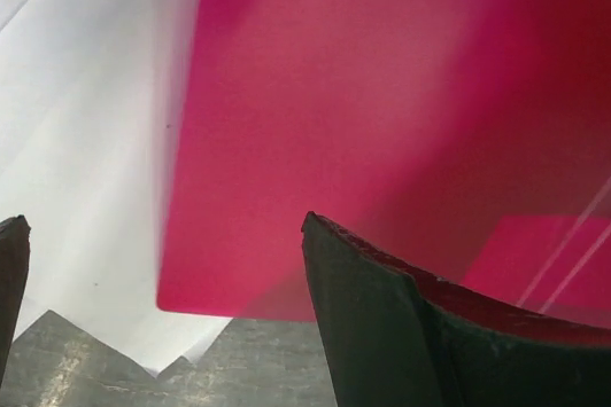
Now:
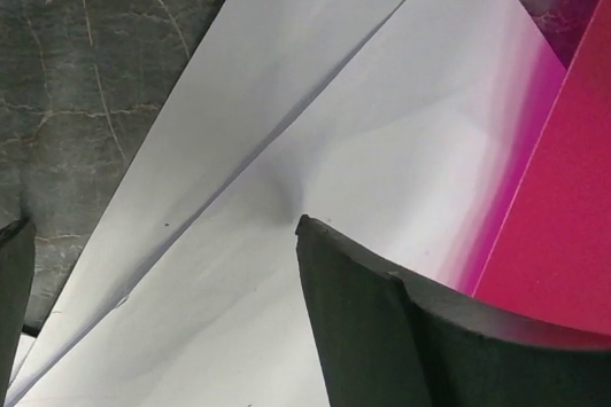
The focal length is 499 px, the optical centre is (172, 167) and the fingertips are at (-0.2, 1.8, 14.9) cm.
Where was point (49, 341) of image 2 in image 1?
[8, 0]
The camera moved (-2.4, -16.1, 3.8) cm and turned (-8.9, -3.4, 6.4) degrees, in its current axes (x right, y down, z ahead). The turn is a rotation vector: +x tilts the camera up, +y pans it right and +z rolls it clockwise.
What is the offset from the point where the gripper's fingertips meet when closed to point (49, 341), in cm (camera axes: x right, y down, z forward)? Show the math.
Same point in image 1: (8, 0)
Lens distortion: small
Corrected for the turn = (8, 0) rotated by (8.9, 3.4, -6.4) degrees = (8, -68)
Parallax in y = -68 - 341 = -409 px
Pixels from centre = -68 - 167 = -235 px
Depth = (focal length · move down - pixels from centre · move ahead) / parallax = (499 · (-16.1) - (-235) · 3.8) / (-409) = (-8033.9 - (-893)) / (-409) = -7140.9 / (-409) = 17.5 cm
Right of the camera = (x - centre x) · depth / focal length = (49 - 172) · 17.5 / 499 = -4.3 cm
Down from the camera = (y - centre y) · depth / focal length = (341 - 167) · 17.5 / 499 = 6.1 cm
Offset = (right, down, depth) - fingertips = (-4.3, 6.1, 17.5) - (-0.2, 1.8, 14.9) = (-4.1, 4.3, 2.6) cm
Between the fingers? no
